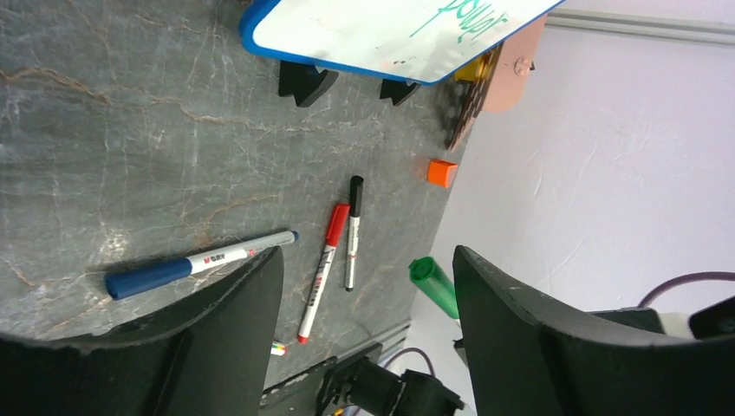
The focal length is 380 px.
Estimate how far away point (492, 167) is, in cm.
81.5
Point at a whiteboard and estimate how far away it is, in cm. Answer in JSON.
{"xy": [404, 39], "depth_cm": 26.1}
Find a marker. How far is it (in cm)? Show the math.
Location: (341, 211)
Endpoints: (299, 342), (343, 203)
Apparent size = √((343 − 299)² + (342 − 203)²) = 146 px
Physical size ≈ 14.1 cm
Depth = focal length × physical size ÷ apparent size = 380 × 14.1 ÷ 146 = 36.7 cm
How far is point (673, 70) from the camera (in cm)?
72.3
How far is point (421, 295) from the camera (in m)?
0.831
